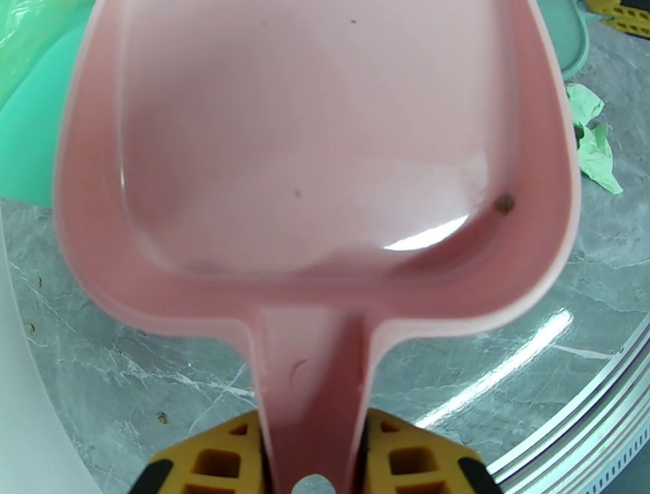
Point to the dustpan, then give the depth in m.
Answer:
[308,137], 0.092 m

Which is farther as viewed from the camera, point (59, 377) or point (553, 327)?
point (59, 377)

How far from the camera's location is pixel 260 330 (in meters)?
0.064

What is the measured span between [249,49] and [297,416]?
96mm

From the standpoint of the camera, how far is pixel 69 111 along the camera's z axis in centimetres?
6.6

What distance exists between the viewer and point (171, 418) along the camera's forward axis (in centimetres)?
26.8

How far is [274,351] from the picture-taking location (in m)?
0.065

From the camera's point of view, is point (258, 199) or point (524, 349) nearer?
point (258, 199)

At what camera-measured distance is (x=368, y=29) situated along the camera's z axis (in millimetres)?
86

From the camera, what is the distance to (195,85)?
0.285 ft

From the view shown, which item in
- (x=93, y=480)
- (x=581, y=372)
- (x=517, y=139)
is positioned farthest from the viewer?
(x=93, y=480)

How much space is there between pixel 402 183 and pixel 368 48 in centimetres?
4.1

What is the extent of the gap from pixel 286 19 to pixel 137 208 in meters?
0.072

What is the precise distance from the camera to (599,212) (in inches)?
9.95

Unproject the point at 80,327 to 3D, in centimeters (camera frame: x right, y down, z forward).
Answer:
(-26.2, 8.4, 28.8)

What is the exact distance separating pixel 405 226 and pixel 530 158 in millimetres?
44

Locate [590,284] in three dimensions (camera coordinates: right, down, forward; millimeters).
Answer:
(251, 33, 246)

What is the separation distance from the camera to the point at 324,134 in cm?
9.2
